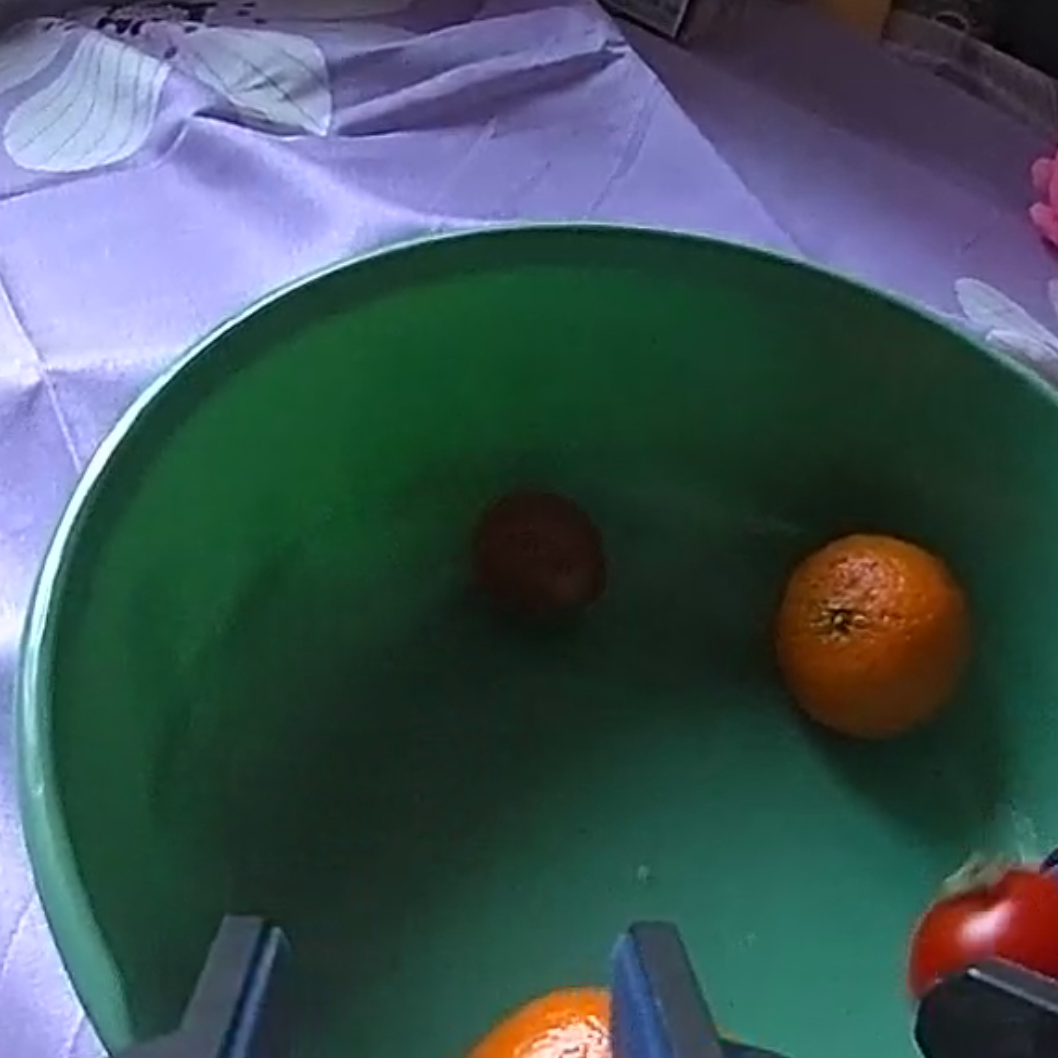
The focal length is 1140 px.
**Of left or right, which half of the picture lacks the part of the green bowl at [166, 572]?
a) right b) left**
a) right

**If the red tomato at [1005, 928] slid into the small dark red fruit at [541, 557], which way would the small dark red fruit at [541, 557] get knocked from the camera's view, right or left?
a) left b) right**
a) left

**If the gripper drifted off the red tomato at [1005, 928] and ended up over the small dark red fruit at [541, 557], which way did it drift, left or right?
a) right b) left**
b) left

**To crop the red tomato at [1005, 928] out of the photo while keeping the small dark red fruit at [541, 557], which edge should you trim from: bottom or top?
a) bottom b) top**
a) bottom

